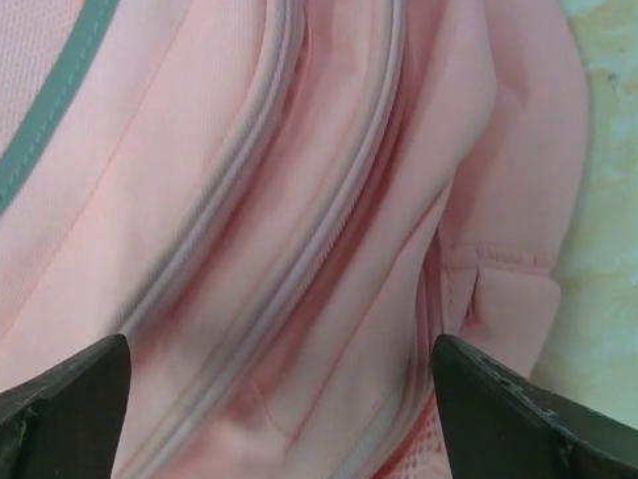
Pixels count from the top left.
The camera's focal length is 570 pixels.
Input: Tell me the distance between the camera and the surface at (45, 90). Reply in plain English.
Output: Its depth is about 16.6 cm.
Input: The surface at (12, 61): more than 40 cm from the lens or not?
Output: No
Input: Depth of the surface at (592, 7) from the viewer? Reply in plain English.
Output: Roughly 20.5 cm.
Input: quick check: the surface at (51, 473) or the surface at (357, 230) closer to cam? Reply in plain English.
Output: The surface at (51, 473), by the look of it.
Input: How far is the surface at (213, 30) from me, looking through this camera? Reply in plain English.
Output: 14.6 cm.
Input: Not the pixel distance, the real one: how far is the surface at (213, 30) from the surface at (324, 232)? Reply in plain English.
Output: ~5.9 cm
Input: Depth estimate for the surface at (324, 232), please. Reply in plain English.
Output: Maybe 14.0 cm.
